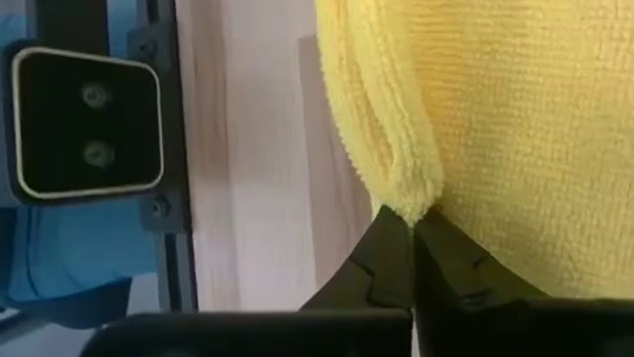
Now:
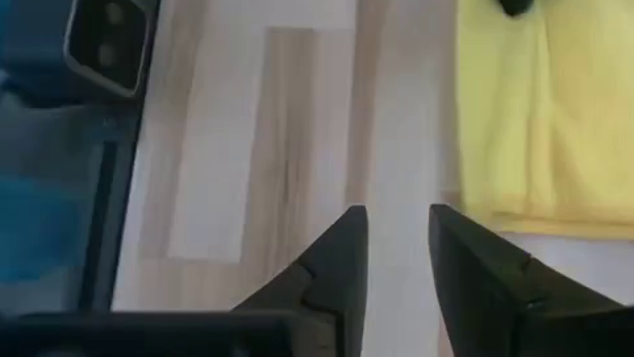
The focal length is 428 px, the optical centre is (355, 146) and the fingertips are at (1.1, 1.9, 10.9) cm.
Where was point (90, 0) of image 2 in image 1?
[61, 92]
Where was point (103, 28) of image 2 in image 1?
[92, 119]
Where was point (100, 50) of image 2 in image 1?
[86, 153]
